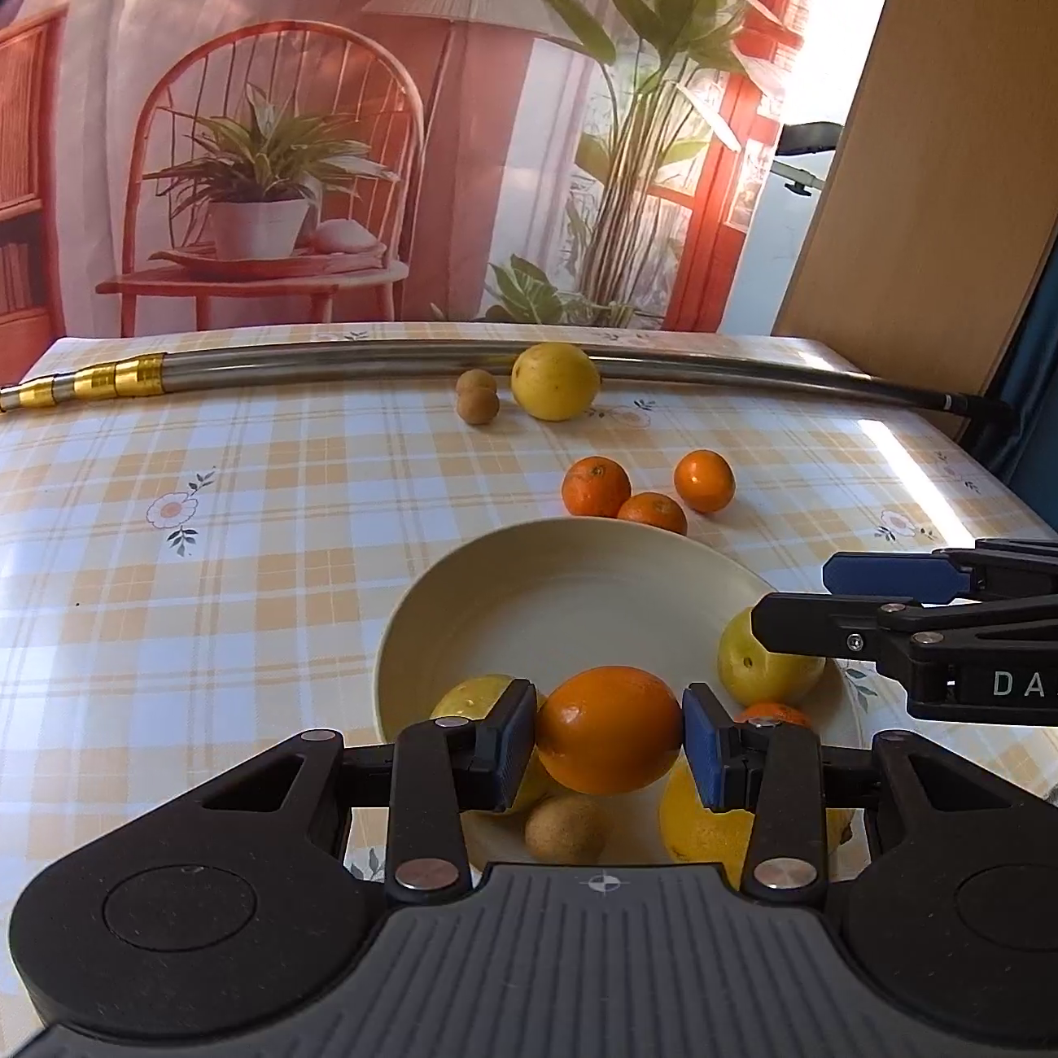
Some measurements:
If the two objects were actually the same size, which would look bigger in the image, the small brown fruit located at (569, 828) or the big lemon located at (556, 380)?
The small brown fruit.
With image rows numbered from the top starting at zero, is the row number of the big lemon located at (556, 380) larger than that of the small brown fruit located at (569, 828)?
No.
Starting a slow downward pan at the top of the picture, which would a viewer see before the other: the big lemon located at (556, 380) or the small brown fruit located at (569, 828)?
The big lemon.
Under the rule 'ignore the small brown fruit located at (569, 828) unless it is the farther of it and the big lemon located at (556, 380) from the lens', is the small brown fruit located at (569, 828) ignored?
Yes.
